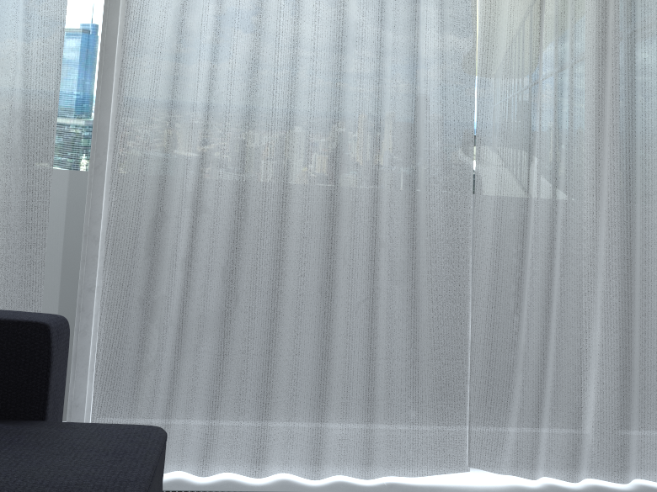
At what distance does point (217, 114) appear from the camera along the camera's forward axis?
226 cm

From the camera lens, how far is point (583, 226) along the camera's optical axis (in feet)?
7.80

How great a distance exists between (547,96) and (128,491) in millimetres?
1803

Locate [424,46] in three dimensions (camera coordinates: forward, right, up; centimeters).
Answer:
(235, 31, 64)

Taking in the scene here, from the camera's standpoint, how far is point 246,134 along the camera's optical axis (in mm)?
2217

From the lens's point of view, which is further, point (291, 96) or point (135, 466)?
point (291, 96)

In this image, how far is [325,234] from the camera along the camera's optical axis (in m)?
2.26

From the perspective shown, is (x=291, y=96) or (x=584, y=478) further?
(x=584, y=478)

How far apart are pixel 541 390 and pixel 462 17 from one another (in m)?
1.20

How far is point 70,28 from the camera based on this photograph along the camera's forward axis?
2.34m

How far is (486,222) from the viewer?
236 cm

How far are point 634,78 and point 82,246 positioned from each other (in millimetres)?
1851

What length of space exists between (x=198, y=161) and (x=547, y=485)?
1.45 m

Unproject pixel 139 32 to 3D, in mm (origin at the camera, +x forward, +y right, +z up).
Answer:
(2204, -576, 649)

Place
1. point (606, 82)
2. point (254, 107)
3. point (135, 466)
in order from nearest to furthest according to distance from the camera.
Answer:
1. point (135, 466)
2. point (254, 107)
3. point (606, 82)

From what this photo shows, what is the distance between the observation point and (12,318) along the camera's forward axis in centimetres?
161

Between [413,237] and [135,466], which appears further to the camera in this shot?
[413,237]

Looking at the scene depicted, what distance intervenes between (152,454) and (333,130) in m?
1.17

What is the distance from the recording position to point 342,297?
7.55 feet

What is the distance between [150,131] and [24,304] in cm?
63

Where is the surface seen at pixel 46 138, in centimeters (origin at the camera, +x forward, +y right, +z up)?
(223, -85, 33)

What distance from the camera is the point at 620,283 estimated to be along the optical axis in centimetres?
240

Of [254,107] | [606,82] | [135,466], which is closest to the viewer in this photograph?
[135,466]
